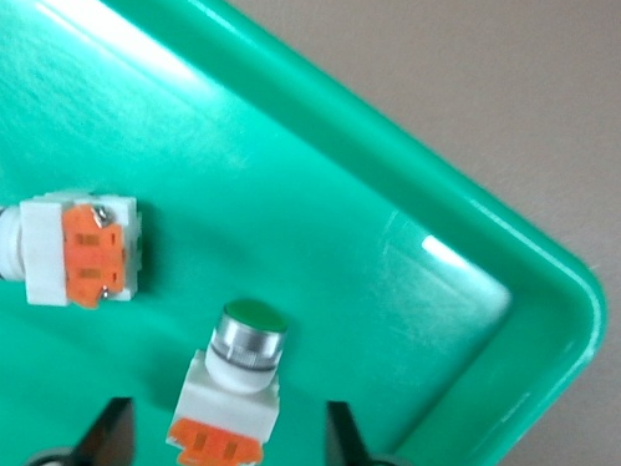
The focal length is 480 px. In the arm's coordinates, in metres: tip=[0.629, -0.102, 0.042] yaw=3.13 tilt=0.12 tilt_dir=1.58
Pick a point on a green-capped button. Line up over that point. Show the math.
Green-capped button: pixel (234, 390)
Where the gripper would land: (231, 417)
Error right in the picture: about 0.002 m
Error up in the picture: about 0.010 m
Picture right, in the arm's axes = (cos(yaw), sin(yaw)) = (cos(3.13), sin(3.13)) = (-1.000, 0.012)
Picture up, in the arm's axes = (-sin(yaw), cos(yaw)) = (-0.012, -1.000)
Move = error right * picture right + error up * picture up = 0.002 * (-1.000, 0.012) + 0.010 * (-0.012, -1.000) = (-0.002, -0.010) m
Target = tip + move = (0.629, -0.102) + (-0.002, -0.010) = (0.627, -0.112) m
Distance to move = sqrt((-0.002)^2 + (-0.010)^2) = 0.010 m
Already lined up (within 0.02 m)? 0.010 < 0.02, so yes
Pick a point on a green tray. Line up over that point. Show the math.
Green tray: pixel (8, 79)
Where the gripper would land: (231, 417)
Error right in the picture: about -0.081 m
Error up in the picture: about 0.125 m
Picture right, in the arm's axes = (cos(yaw), sin(yaw)) = (cos(3.13), sin(3.13)) = (-1.000, 0.012)
Picture up, in the arm's axes = (-sin(yaw), cos(yaw)) = (-0.012, -1.000)
Move = error right * picture right + error up * picture up = -0.081 * (-1.000, 0.012) + 0.125 * (-0.012, -1.000) = (0.080, -0.126) m
Target = tip + move = (0.629, -0.102) + (0.080, -0.126) = (0.709, -0.228) m
Distance to move = sqrt(0.080^2 + (-0.126)^2) = 0.149 m
Already lined up (within 0.02 m)? 0.149 >= 0.02, so no
